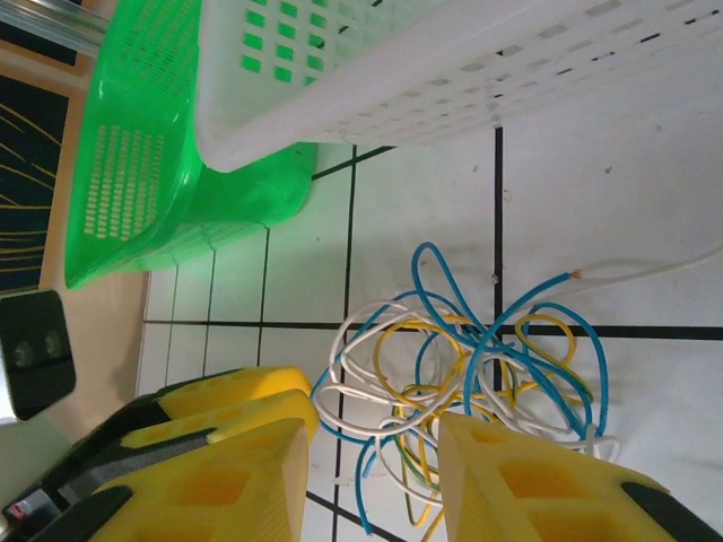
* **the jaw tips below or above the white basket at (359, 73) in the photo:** below
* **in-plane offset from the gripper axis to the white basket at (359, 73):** left 3 millimetres, then up 68 millimetres
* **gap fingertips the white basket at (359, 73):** 79 millimetres
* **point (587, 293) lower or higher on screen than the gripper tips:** higher
